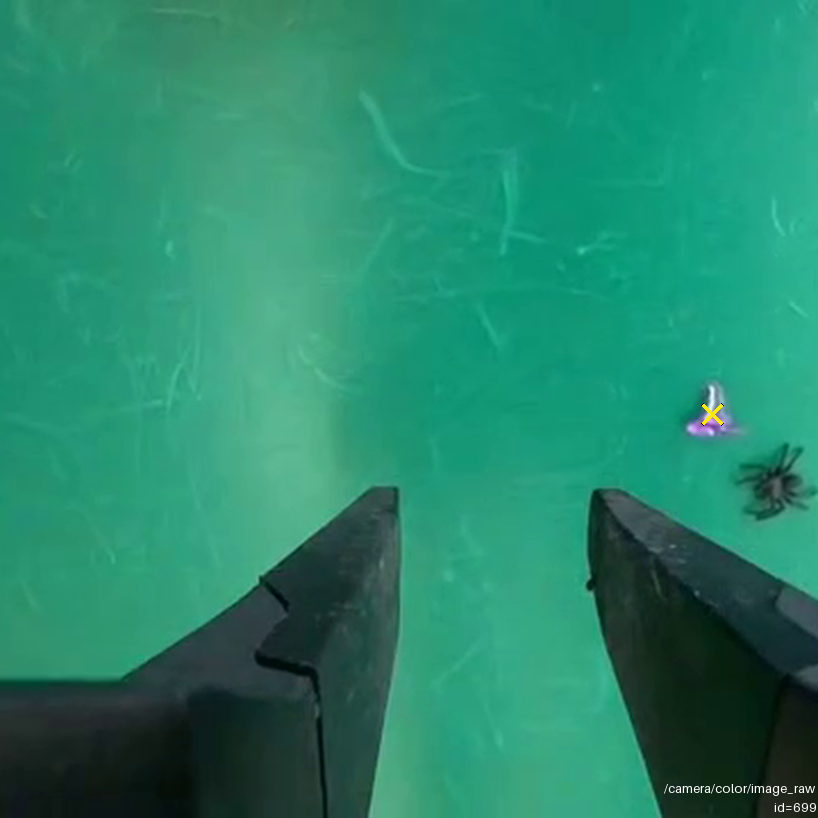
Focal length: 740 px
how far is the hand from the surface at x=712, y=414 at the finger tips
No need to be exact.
22 cm
